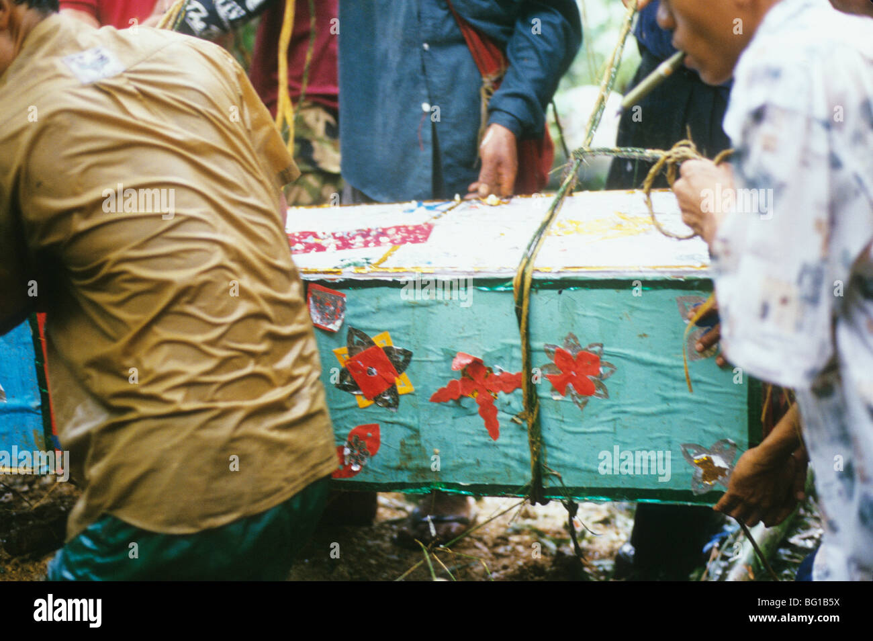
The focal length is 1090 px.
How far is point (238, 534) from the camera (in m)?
1.49
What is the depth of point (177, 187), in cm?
148.4
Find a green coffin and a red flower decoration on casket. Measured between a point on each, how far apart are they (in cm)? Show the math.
Green coffin: at (479, 334), depth ≈ 180.8 cm
Red flower decoration on casket: at (479, 388), depth ≈ 182.0 cm
Gap in the image plane ≈ 8.9 cm
Depth gap = 182.0 − 180.8 = 1.2 cm
Straight-line distance = √(gap in the image plane² + depth gap²) = √(8.9² + 1.2²) = 9.0 cm
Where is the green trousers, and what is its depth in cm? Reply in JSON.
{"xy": [195, 550], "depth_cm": 146.6}
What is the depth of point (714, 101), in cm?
232.2
